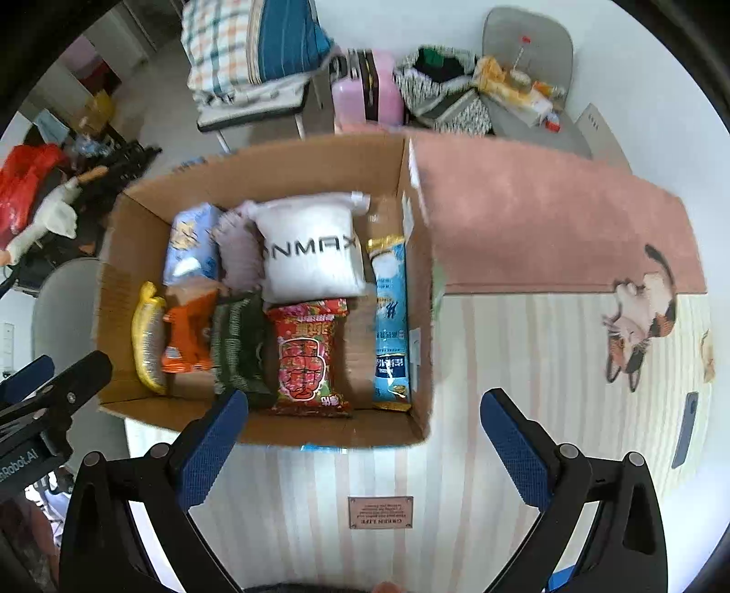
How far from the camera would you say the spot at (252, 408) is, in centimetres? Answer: About 25.3 centimetres
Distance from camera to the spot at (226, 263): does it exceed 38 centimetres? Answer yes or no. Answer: No
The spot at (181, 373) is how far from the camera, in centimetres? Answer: About 28.8 centimetres
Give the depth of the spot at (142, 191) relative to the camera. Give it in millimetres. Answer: About 237 millimetres
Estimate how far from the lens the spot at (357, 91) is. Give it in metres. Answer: About 0.677 metres
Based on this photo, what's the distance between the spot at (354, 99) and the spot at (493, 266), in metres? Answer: About 0.741 metres
